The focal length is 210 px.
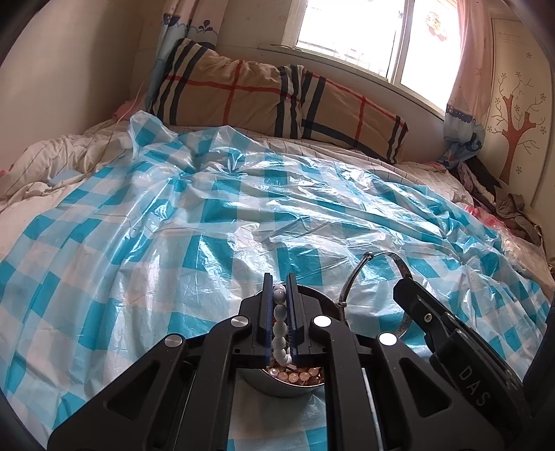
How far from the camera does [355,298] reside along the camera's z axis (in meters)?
0.233

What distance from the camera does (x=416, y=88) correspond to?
36.63 inches

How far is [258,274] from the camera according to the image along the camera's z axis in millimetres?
240

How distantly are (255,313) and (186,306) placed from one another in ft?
0.409

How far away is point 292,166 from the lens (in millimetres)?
605

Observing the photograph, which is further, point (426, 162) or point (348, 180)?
point (426, 162)

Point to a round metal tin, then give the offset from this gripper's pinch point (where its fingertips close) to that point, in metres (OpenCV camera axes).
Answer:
[284, 385], offset (0.007, 0.076, -0.013)

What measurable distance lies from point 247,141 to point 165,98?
0.428m

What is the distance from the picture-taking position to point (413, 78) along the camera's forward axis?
0.891m

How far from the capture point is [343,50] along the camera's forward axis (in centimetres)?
90.7

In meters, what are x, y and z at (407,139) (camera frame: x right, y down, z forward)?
(0.745, -0.490, 0.974)

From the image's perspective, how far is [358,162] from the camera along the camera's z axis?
720 millimetres

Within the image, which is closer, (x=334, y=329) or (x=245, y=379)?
(x=334, y=329)

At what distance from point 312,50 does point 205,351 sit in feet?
4.509

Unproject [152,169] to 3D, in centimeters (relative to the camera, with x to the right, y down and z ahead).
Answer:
(-26.1, -12.0, 38.9)

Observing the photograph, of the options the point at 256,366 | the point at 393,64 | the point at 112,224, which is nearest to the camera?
the point at 256,366

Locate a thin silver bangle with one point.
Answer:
(350, 277)

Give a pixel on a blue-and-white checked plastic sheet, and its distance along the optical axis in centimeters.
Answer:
[208,215], 31.7 centimeters

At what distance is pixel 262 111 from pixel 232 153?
0.946 feet

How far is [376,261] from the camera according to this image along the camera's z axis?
0.940ft
